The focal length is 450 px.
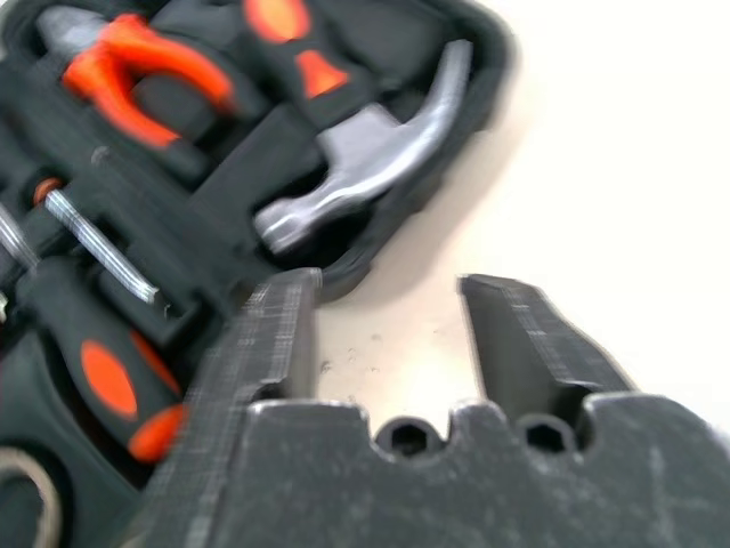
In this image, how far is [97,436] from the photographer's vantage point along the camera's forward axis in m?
0.145

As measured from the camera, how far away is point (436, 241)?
0.574 feet

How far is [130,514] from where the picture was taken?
13.5cm

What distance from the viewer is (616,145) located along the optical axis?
0.578 ft

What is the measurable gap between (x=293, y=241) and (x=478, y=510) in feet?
0.407

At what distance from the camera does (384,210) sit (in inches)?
6.17

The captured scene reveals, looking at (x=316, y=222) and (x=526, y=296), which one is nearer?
(x=526, y=296)

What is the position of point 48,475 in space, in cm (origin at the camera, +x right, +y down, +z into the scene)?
(-9.8, 6.4, 13.9)

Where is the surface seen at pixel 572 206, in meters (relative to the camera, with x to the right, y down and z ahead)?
(0.079, -0.024, 0.171)

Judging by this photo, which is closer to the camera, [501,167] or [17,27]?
[501,167]

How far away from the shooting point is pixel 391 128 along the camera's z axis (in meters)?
0.166

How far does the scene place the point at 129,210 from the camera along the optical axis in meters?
0.175

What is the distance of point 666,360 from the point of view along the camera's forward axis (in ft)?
0.481

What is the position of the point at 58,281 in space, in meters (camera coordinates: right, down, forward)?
(-0.115, 0.004, 0.170)

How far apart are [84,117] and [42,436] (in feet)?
0.441

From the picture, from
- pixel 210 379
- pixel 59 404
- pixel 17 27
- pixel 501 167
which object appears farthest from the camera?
pixel 17 27

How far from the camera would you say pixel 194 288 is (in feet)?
0.527

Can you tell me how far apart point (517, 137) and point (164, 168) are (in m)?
0.145

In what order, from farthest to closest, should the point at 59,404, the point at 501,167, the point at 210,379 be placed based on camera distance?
1. the point at 501,167
2. the point at 59,404
3. the point at 210,379

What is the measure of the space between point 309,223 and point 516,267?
0.077 meters

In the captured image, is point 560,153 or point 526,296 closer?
point 526,296

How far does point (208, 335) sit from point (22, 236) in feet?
0.307

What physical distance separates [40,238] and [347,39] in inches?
5.86
